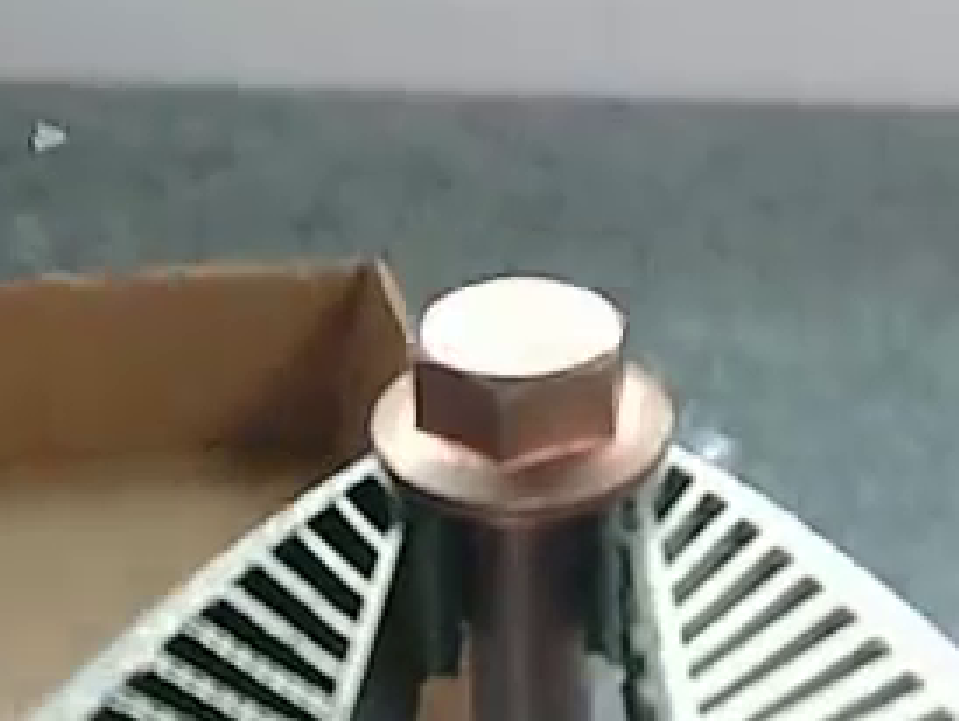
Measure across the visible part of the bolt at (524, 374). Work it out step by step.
True size ≈ 1.5 cm
Endpoints: (414, 374), (624, 374)
Size in pixels = 624 − 414 = 210 px
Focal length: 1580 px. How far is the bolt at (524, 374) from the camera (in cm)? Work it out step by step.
Distance = focal length × true size ÷ size in pixels = 1580 × 1.5 ÷ 210 = 11.3 cm
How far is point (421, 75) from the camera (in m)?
0.516
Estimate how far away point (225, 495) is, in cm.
35.5
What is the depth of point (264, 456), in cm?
36.8
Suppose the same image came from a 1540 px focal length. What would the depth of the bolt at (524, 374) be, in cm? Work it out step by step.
Distance = focal length × true size ÷ size in pixels = 1540 × 1.5 ÷ 210 = 11.0 cm
